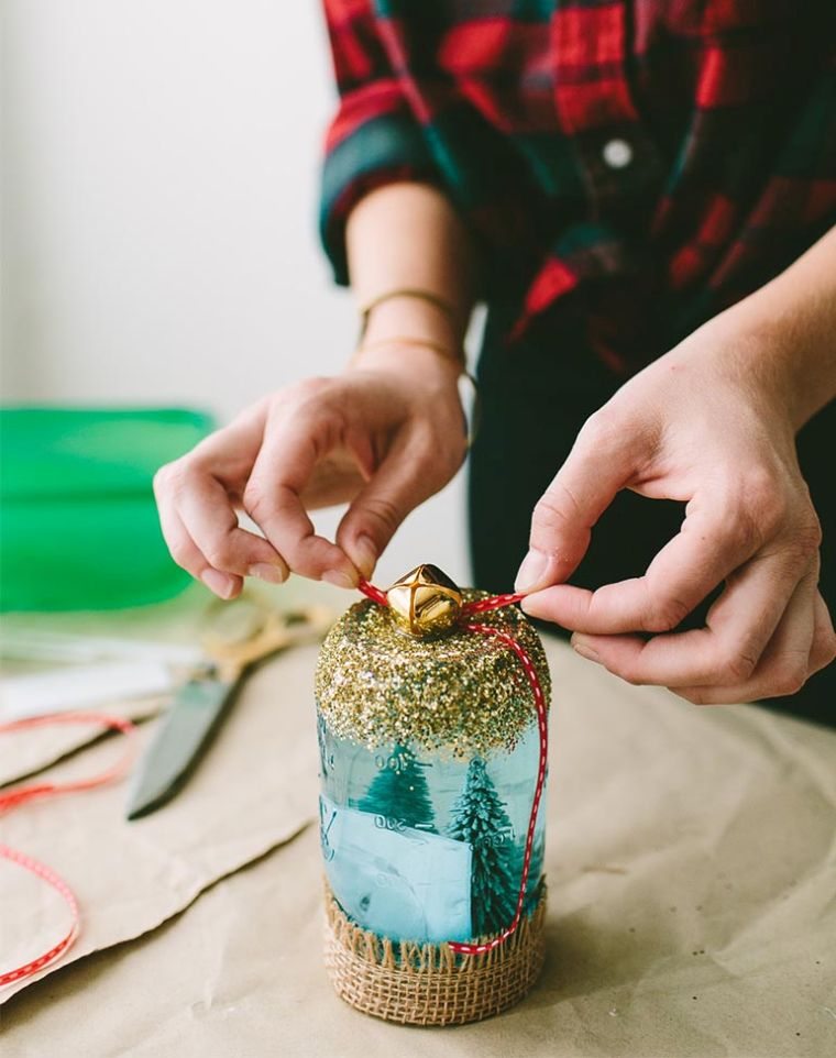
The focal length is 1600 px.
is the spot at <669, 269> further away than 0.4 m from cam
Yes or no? Yes.
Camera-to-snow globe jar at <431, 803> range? 0.550 m.
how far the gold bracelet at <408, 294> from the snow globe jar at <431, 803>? 0.263 m.
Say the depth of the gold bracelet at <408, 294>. 0.719 m.
